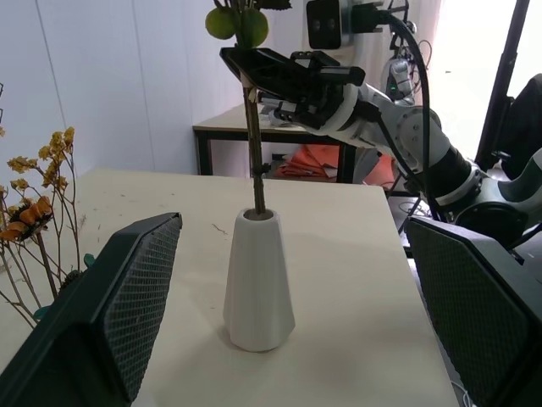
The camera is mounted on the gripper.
Depth reading at the spot at 213,19? No need to be exact. Reply in plain English.
Approximately 0.25 m.
What depth does the camera see the spot at 511,285 at? No need to be exact. Reply in plain English.
Estimated at 0.06 m.
Based on this photo, what's the distance between the spot at 339,321 and the spot at 213,19? No need to be exact. Reply in plain English.
Close to 0.34 m.
Which of the spot at 339,321 and the spot at 288,286 is at the greater distance from the camera? Reply in plain English.
The spot at 339,321 is further away.
Which is nearer to the camera, would you say: the spot at 344,315 or the spot at 121,319? Reply in plain English.
Should be the spot at 121,319.
What is the Euclidean distance between the spot at 511,285 and the spot at 229,329? No need to be exact. Reply in plain English.
They're about 0.33 m apart.
